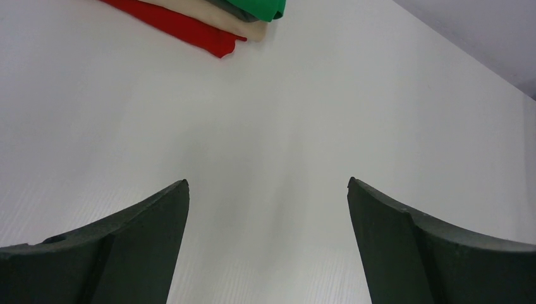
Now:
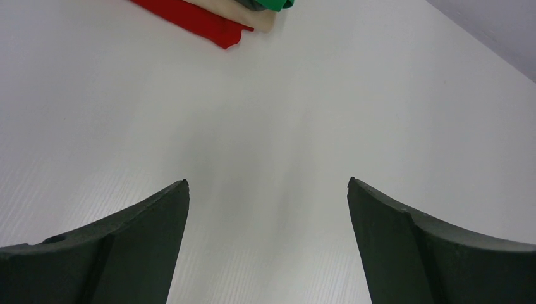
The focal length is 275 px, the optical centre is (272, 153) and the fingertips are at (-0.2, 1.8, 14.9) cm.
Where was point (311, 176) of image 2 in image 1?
[307, 178]
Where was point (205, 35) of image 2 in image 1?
[200, 45]
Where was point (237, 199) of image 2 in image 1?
[233, 203]
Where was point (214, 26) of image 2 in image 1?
[209, 37]
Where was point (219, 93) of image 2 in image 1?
[215, 99]
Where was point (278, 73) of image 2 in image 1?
[270, 79]
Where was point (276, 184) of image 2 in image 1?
[272, 187]
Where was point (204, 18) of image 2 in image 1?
[200, 29]
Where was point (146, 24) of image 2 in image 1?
[144, 35]
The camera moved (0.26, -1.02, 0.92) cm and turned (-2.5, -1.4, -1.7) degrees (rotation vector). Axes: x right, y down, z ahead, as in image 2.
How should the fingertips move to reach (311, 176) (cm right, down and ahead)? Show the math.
In image 1: (307, 178)
Lens distortion: small
Corrected for the turn = (307, 178) rotated by (2.5, 1.4, 1.7) degrees = (313, 167)
Shift in y = 167 - 176 = -9 px, too small to triangulate
Depth ≈ 34.3 cm
Right of the camera = (x - centre x) × depth / focal length = (311 - 272) × 34.3 / 275 = 4.9 cm
Down from the camera = (y - centre y) × depth / focal length = (176 - 153) × 34.3 / 275 = 2.9 cm
From the fingertips = (right, down, depth) - fingertips = (4.9, 2.9, 34.3) - (-0.2, 1.8, 14.9) = (5.1, 1.1, 19.4) cm
Would the fingertips close on that exact spot? no
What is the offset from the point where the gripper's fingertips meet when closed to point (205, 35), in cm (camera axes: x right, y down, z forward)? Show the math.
In image 1: (200, 45)
Lens distortion: small
Corrected for the turn = (200, 45) rotated by (2.5, 1.4, 1.7) degrees = (209, 30)
Shift in y = 30 - 35 = -5 px, too small to triangulate
Depth ≈ 31.4 cm
Right of the camera = (x - centre x) × depth / focal length = (205 - 272) × 31.4 / 275 = -7.7 cm
Down from the camera = (y - centre y) × depth / focal length = (35 - 153) × 31.4 / 275 = -13.5 cm
From the fingertips = (right, down, depth) - fingertips = (-7.7, -13.5, 31.4) - (-0.2, 1.8, 14.9) = (-7.5, -15.3, 16.5) cm
Would the fingertips close on that exact spot? no
